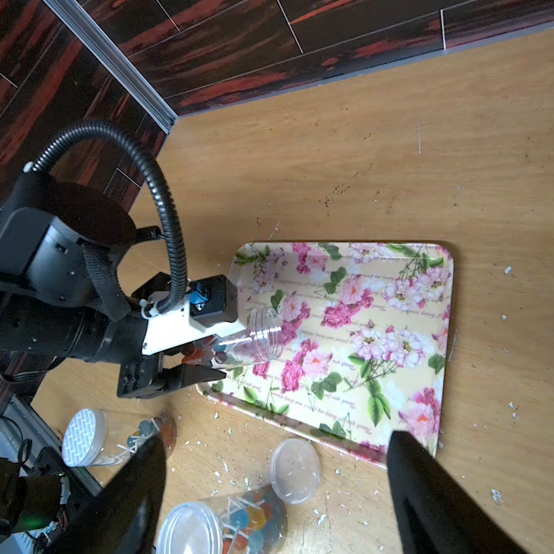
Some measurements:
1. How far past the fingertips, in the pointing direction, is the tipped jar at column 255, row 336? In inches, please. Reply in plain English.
That'd be 6.3 inches.
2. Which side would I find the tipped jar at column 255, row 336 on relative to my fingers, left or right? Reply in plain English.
That's left.
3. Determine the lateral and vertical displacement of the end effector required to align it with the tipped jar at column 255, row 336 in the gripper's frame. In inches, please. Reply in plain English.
Move 0.6 inches to the left and 3.2 inches down.
